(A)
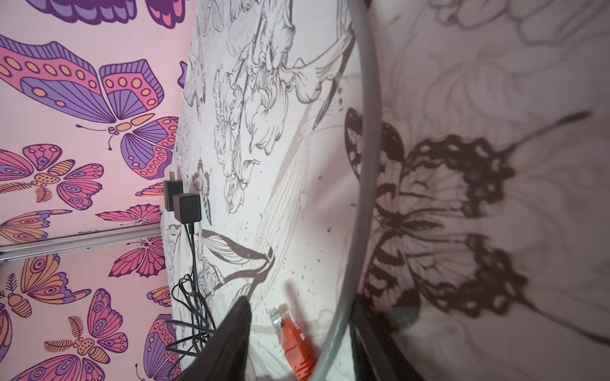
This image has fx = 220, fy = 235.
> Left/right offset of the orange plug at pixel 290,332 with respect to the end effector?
Looks like 0.004 metres to the left.
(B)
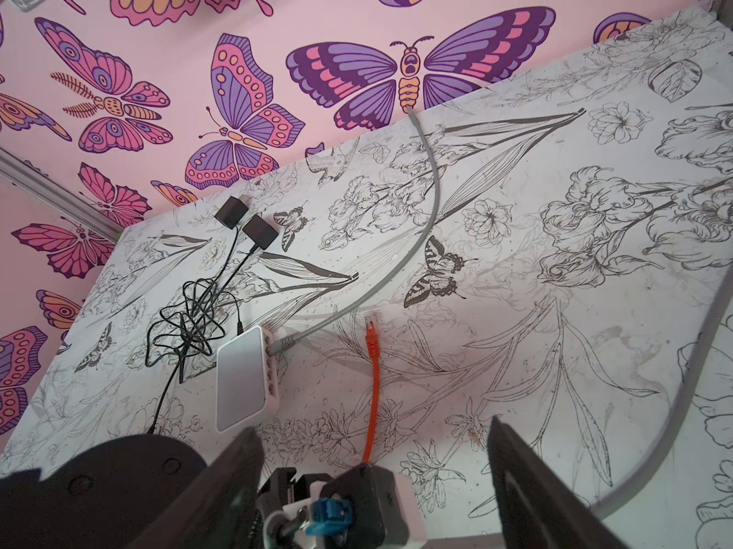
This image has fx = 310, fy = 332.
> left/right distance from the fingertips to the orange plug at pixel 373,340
0.003 metres to the right, approximately.
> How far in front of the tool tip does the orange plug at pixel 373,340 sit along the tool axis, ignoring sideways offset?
0.199 metres forward.
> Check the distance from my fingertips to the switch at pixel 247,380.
Close to 0.303 metres.
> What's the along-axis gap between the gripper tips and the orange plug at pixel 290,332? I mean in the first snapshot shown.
0.018 metres or so.
